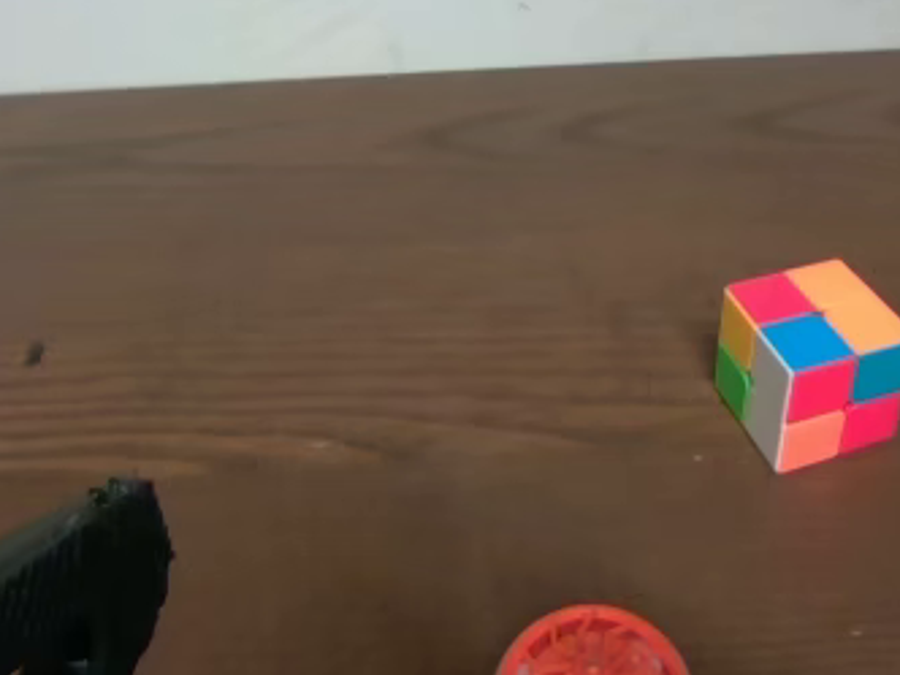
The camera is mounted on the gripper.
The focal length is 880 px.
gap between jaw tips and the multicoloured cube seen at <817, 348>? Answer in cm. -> 21.3cm
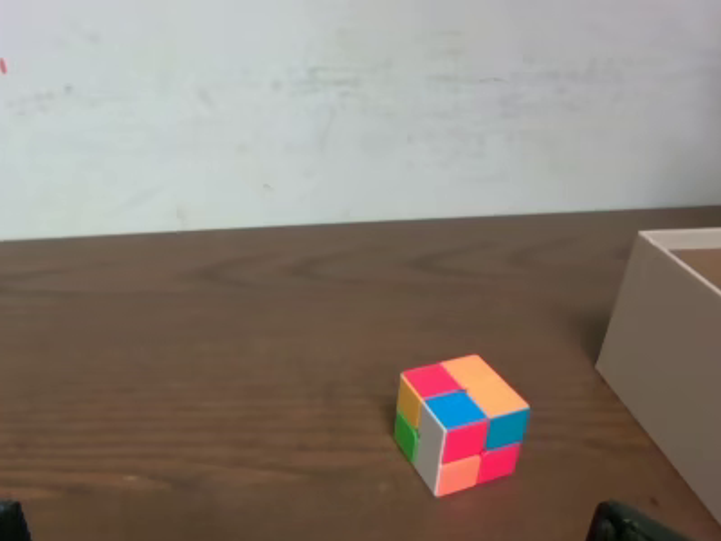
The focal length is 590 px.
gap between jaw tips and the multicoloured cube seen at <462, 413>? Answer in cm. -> 21.3cm
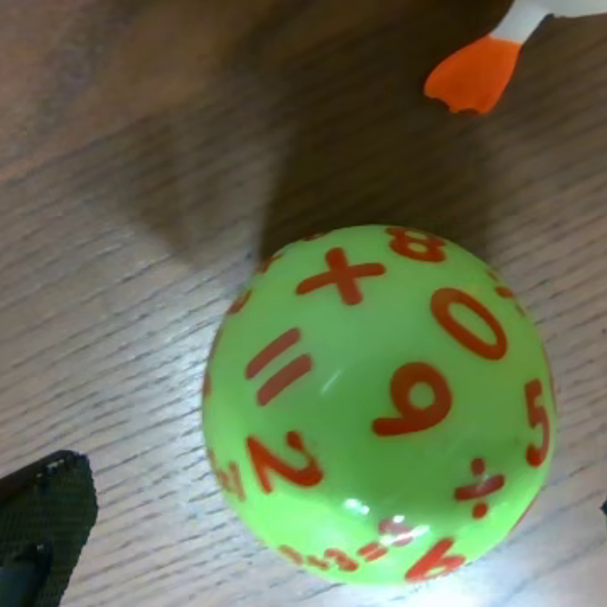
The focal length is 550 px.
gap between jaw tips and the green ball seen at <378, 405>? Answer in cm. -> 2.9cm
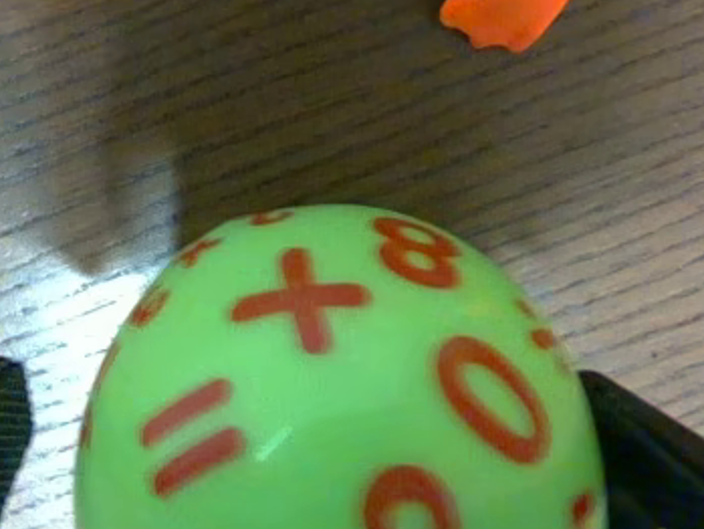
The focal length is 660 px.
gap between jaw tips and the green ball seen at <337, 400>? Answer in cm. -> 4.0cm
